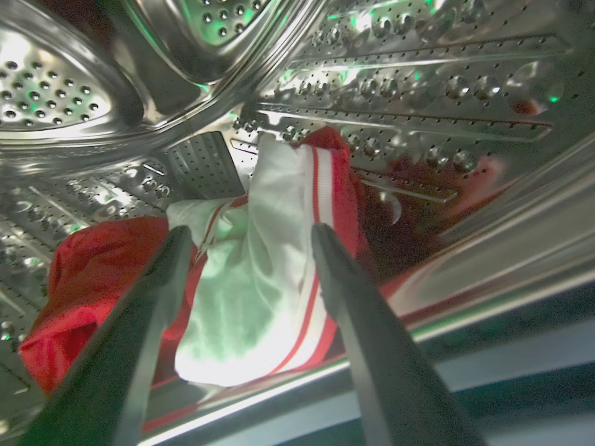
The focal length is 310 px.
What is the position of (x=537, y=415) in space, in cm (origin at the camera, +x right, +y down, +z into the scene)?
(7.5, 6.0, 10.2)

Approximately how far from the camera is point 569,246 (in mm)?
104

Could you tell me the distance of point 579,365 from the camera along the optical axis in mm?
96

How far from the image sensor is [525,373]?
0.344ft

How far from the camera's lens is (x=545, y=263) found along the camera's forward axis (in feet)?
0.35

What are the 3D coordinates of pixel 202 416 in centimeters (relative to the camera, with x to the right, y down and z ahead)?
(-4.5, 9.2, 14.1)

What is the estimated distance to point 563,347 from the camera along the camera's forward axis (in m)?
0.10

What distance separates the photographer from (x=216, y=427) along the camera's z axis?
0.14 metres

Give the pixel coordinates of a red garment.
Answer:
[93,278]

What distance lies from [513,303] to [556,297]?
0.01 meters

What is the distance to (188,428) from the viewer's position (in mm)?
140

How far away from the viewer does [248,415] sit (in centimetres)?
14.2

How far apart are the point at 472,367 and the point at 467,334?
11 millimetres

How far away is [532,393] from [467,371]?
19 millimetres

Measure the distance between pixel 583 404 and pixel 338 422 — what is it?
0.08 meters
